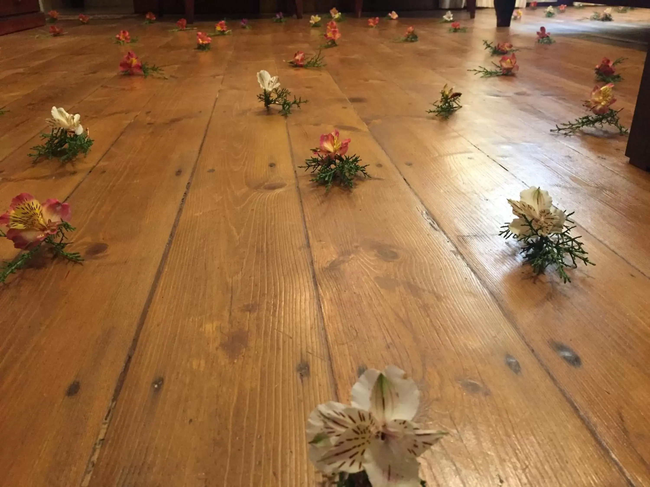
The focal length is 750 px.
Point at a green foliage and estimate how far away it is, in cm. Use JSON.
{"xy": [550, 249], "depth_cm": 72.9}
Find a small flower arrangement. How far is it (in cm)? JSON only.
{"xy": [544, 233], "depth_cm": 73.5}
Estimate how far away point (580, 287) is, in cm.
70.2
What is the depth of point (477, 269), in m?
0.732
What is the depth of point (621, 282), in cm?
70.6
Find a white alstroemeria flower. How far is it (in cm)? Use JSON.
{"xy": [536, 213], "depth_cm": 73.4}
